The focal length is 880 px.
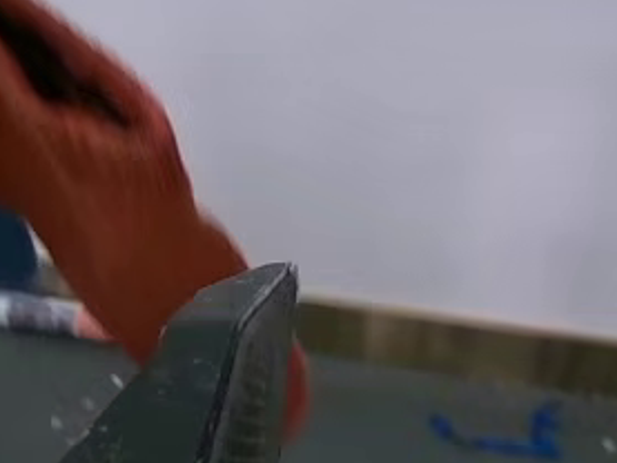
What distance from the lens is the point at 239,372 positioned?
0.255ft

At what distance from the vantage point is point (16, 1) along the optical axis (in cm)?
21.4

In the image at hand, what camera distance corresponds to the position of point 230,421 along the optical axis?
7.3 cm

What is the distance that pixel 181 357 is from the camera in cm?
7.8

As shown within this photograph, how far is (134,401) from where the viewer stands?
74 millimetres

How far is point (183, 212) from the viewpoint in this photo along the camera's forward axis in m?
0.24
